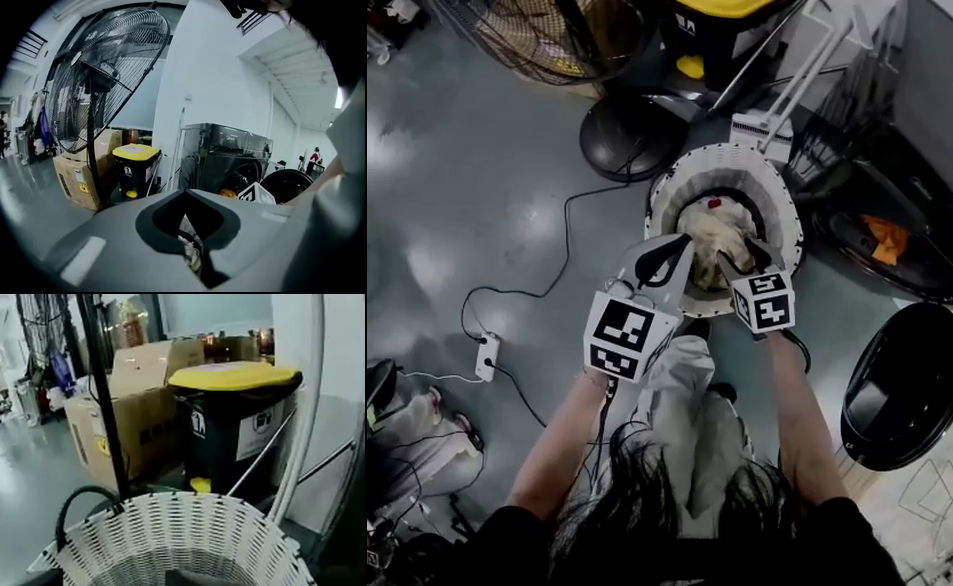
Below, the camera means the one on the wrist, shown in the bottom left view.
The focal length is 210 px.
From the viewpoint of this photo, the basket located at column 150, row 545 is 0.37 m away.
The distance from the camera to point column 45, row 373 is 2.34 m.
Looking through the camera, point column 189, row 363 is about 1.10 m away.
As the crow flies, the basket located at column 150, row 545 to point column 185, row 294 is 1.53 m.
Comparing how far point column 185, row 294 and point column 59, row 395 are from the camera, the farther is point column 59, row 395.
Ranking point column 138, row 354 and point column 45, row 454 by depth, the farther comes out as point column 45, row 454.
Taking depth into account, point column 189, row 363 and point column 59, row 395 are 2.01 m apart.
